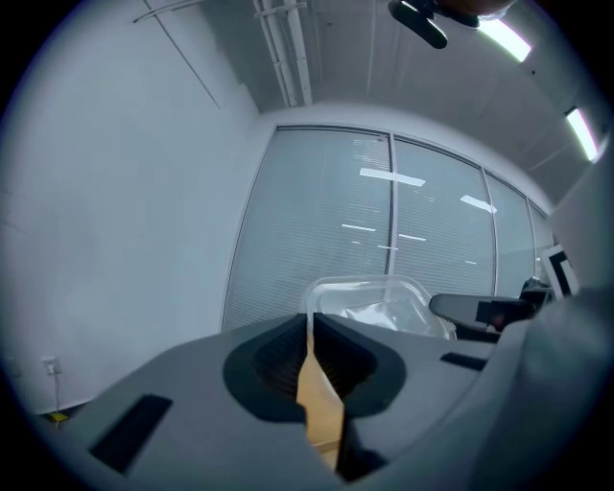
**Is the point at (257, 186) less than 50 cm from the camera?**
no

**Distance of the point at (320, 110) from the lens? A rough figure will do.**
It's about 110 cm away.

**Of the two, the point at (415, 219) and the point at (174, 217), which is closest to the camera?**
The point at (174, 217) is closer.

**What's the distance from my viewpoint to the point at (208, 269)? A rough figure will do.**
It's about 85 cm away.

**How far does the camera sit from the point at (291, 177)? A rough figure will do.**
102 cm from the camera.

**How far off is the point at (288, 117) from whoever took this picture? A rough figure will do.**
The camera is 113 cm from the point at (288, 117).

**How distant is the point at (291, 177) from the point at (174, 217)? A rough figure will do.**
About 82 cm, straight-line.

